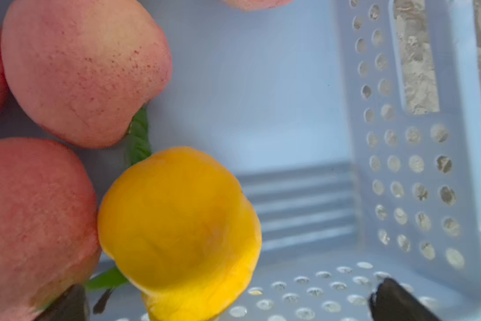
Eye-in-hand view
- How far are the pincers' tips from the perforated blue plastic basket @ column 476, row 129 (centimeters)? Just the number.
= 13.4
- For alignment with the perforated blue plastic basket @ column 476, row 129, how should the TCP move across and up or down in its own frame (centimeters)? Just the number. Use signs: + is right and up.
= [11.6, 2.3]
